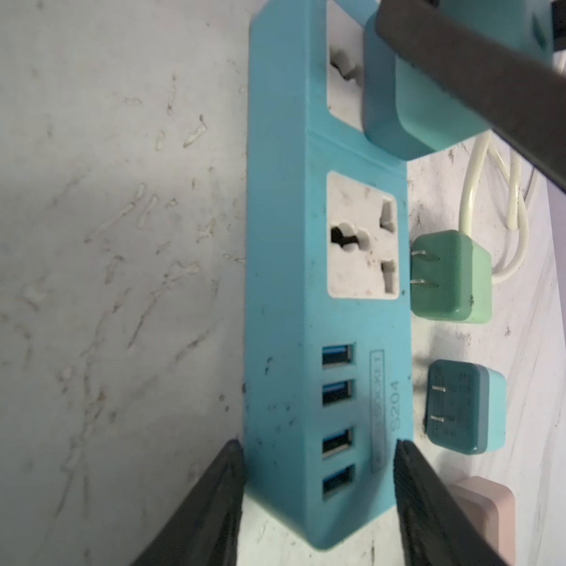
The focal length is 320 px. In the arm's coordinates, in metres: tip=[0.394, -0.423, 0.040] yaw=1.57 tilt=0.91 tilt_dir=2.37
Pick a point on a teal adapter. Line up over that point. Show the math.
Teal adapter: pixel (468, 390)
Where the gripper would land: (321, 462)
Error right in the picture ≈ 0.099 m
Error up in the picture ≈ 0.007 m
Picture right, in the arm's axes = (cos(yaw), sin(yaw)) = (cos(1.57), sin(1.57)) = (0.001, 1.000)
Picture up, in the arm's axes = (-sin(yaw), cos(yaw)) = (-1.000, 0.001)
Move = error right × picture right + error up × picture up = 0.099 × (0.001, 1.000) + 0.007 × (-1.000, 0.001) = (-0.007, 0.099) m
Goal = tip + move = (0.394, -0.423) + (-0.007, 0.099) = (0.387, -0.324) m
Length of the move = √((-0.007)² + 0.099²) = 0.099 m
Lined up already (within 0.02 m)? 0.099 ≥ 0.02, so no
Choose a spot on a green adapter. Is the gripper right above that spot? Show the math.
Green adapter: pixel (449, 262)
Where the gripper would land: (321, 462)
Error right in the picture ≈ 0.083 m
Error up in the picture ≈ 0.066 m
Picture right, in the arm's axes = (cos(yaw), sin(yaw)) = (cos(1.57), sin(1.57)) = (0.001, 1.000)
Picture up, in the arm's axes = (-sin(yaw), cos(yaw)) = (-1.000, 0.001)
Move = error right × picture right + error up × picture up = 0.083 × (0.001, 1.000) + 0.066 × (-1.000, 0.001) = (-0.066, 0.083) m
Goal = tip + move = (0.394, -0.423) + (-0.066, 0.083) = (0.328, -0.340) m
Length of the move = √((-0.066)² + 0.083²) = 0.106 m
Lined up (within 0.02 m)? 0.106 ≥ 0.02, so no
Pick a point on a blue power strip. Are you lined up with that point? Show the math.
Blue power strip: pixel (329, 386)
Where the gripper would land: (321, 462)
Error right in the picture ≈ -0.003 m
Error up in the picture ≈ 0.022 m
Picture right, in the arm's axes = (cos(yaw), sin(yaw)) = (cos(1.57), sin(1.57)) = (0.001, 1.000)
Picture up, in the arm's axes = (-sin(yaw), cos(yaw)) = (-1.000, 0.001)
Move = error right × picture right + error up × picture up = -0.003 × (0.001, 1.000) + 0.022 × (-1.000, 0.001) = (-0.022, -0.003) m
Goal = tip + move = (0.394, -0.423) + (-0.022, -0.003) = (0.372, -0.426) m
Length of the move = √((-0.022)² + (-0.003)²) = 0.022 m
Lined up (within 0.02 m)? 0.022 ≥ 0.02, so no
